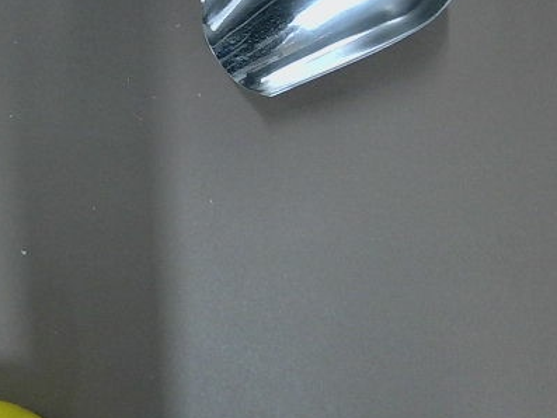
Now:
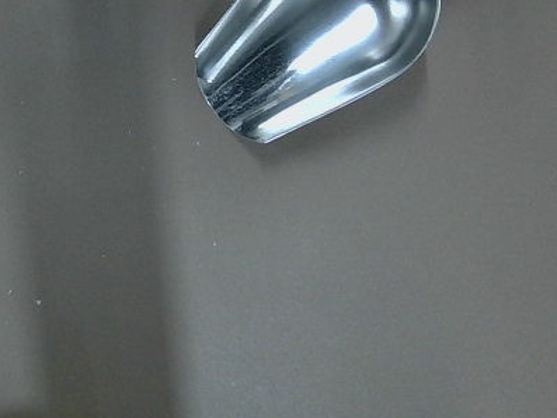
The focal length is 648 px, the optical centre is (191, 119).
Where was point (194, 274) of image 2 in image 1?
[188, 232]
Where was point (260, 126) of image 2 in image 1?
[265, 79]
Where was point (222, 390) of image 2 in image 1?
[211, 353]
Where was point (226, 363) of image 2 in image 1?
[216, 326]
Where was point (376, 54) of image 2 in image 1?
[395, 7]
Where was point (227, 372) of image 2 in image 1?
[217, 335]
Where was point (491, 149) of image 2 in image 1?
[511, 116]
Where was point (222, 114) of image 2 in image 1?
[226, 64]
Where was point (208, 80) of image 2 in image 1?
[212, 28]
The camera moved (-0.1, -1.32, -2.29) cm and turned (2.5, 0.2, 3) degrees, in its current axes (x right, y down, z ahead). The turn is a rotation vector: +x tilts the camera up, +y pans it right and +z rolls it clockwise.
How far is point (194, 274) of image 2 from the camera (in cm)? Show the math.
Match in image 1: (188, 232)
Lens distortion: small
With the camera's turn undone = (188, 232) rotated by (-2.5, -0.2, -3) degrees = (192, 261)
Disparity in y = 261 - 274 = -13 px
Pixels from centre = 261 - 119 = 142 px
Depth = (focal length * move down - pixels from centre * move ahead) / disparity = (648 * (-1.32) - 142 * (-2.29)) / (-13) = (-855.36 - (-325.18)) / (-13) = -530.18 / (-13) = 40.8 cm
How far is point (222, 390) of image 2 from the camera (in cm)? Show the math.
Match in image 1: (211, 353)
Lens distortion: small
With the camera's turn undone = (211, 353) rotated by (-2.5, -0.2, -3) degrees = (222, 384)
Disparity in y = 384 - 390 = -6 px, too small to triangulate
Depth ~ 40.2 cm
